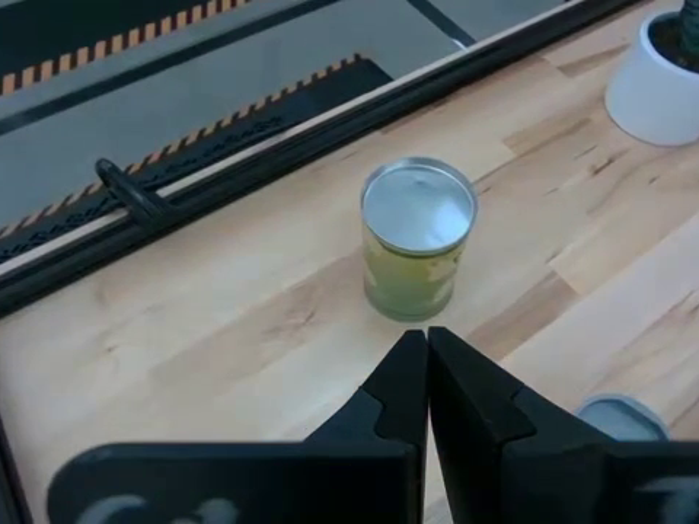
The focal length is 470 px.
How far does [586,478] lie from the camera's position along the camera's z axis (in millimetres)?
37

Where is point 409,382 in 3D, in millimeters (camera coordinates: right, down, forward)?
(10, 19, 75)

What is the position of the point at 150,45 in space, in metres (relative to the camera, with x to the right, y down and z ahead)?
(-0.758, -0.828, 1.855)

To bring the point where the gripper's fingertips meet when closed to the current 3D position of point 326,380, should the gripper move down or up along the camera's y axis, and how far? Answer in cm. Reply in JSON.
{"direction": "down", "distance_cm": 6.0}

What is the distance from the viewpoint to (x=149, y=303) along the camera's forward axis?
35.5cm

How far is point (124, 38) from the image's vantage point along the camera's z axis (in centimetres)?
188.4

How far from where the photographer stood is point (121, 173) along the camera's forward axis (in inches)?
14.94

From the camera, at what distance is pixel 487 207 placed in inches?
15.29

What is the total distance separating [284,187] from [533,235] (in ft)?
0.689

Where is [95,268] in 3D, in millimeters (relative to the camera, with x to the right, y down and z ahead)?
(-191, 5, 367)

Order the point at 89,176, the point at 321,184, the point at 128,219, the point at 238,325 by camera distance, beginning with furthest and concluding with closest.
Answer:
the point at 89,176 → the point at 321,184 → the point at 128,219 → the point at 238,325

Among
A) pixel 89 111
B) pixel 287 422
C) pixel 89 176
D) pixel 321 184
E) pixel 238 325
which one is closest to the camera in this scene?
pixel 287 422

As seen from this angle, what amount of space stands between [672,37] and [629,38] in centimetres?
11.8

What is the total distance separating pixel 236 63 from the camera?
1.789 metres

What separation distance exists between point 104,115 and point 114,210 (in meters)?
1.522

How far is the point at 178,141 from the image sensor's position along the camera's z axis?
1606 millimetres

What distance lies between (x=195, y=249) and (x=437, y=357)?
0.320 metres

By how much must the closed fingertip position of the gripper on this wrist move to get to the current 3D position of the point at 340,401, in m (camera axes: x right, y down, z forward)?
(-0.023, 0.072, 0.206)

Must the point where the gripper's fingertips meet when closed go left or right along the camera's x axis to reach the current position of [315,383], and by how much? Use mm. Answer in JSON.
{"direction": "left", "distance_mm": 40}

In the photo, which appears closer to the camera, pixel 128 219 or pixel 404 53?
pixel 128 219

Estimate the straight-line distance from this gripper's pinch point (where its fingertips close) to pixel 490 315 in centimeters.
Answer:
24.8

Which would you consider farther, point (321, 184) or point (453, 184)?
point (321, 184)

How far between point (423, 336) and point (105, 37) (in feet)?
7.286

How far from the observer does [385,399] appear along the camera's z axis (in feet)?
0.228

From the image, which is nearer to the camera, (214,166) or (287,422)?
(287,422)

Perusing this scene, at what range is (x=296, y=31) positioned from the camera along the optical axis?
1.881 meters

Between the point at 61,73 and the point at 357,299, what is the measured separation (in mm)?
1929
